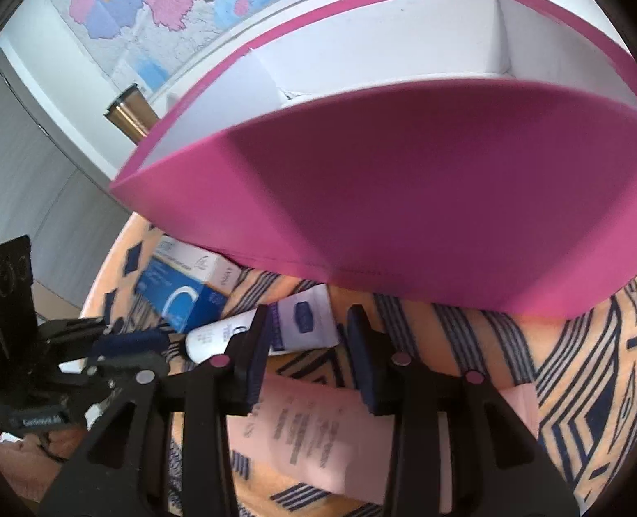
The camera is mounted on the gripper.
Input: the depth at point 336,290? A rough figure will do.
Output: 5 inches
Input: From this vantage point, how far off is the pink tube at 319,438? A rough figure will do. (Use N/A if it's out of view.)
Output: 3 inches
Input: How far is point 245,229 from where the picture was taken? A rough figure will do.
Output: 4 inches
